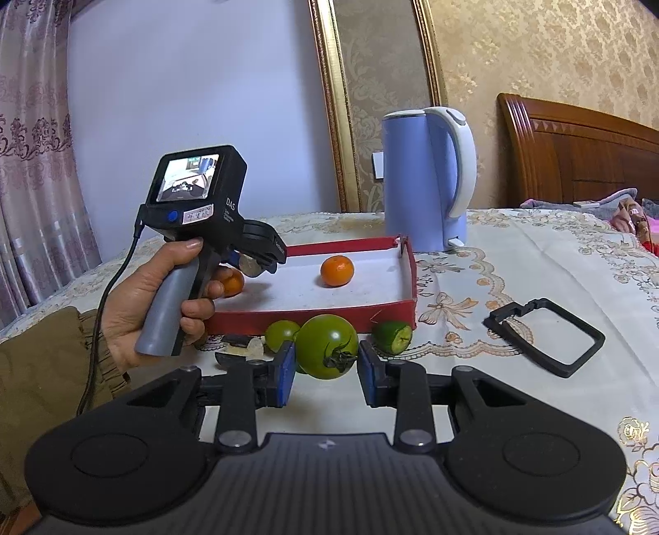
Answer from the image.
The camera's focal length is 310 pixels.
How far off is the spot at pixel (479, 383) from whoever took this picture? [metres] It's 0.079 metres away.
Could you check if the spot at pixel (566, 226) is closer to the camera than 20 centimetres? No
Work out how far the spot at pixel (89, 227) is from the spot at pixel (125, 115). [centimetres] Around 58.5 centimetres.
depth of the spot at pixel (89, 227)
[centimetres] Estimated at 119.6 centimetres.
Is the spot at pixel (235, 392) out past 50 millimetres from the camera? Yes
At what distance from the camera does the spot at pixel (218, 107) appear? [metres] 1.005 metres.
